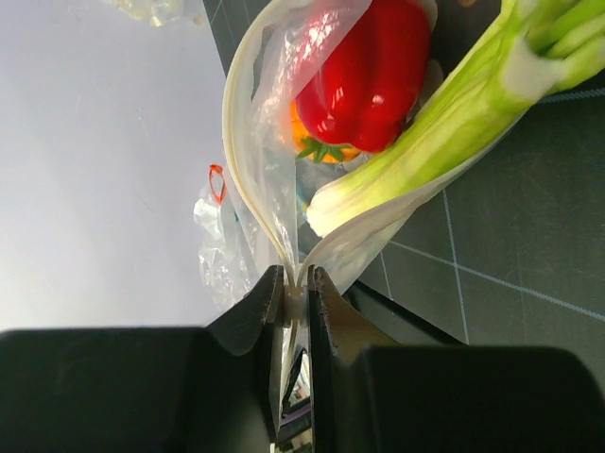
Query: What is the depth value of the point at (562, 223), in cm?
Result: Close to 18.1 cm.
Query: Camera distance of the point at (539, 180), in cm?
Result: It's 18.5 cm away.
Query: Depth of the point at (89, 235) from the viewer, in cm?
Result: Roughly 70.3 cm.
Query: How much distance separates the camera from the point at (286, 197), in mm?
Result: It's about 152 mm away.
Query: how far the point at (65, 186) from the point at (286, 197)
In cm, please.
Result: Looks like 67.9 cm.
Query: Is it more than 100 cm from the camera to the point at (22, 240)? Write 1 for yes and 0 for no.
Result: 0
